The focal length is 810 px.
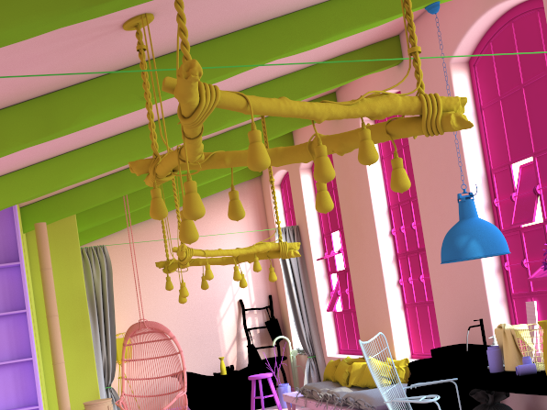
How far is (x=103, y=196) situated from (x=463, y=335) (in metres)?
4.38

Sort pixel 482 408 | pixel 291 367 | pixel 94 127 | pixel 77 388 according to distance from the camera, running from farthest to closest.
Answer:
pixel 291 367, pixel 77 388, pixel 94 127, pixel 482 408

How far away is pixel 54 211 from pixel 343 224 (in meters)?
3.66

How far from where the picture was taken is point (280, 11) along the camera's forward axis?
230 inches

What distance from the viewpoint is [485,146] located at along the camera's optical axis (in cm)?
743

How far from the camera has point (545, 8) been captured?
6.06 meters

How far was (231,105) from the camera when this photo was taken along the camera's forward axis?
347cm

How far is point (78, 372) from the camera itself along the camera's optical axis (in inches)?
394

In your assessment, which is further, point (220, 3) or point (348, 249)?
point (348, 249)

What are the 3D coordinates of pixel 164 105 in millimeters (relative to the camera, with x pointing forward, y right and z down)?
(7241, -955, -867)

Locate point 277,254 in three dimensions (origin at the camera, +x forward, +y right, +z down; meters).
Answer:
(9.51, 0.05, 0.58)

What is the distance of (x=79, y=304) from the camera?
10.1m

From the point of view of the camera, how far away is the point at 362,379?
9.21 m

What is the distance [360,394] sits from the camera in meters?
8.60

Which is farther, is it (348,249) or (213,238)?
(213,238)

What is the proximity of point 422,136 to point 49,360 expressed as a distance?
17.4ft

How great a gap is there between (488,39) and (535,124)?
98cm

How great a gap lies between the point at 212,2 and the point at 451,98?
1.77 meters

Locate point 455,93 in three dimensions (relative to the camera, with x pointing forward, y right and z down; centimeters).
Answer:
(750, 167, -102)

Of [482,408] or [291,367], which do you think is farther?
[291,367]

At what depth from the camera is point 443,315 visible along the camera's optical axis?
26.6 ft

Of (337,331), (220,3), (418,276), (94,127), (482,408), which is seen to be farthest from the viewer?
(337,331)

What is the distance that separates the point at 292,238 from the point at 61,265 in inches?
145
